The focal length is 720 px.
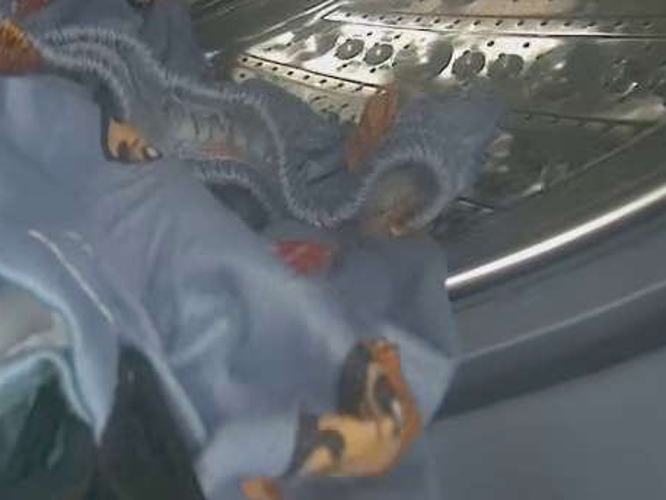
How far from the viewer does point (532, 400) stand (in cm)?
15.2

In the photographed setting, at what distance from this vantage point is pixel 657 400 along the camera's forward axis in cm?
14.4

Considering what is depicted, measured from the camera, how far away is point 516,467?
14.5 centimetres

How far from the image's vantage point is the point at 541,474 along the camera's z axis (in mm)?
143

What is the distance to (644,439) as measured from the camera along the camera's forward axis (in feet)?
0.463
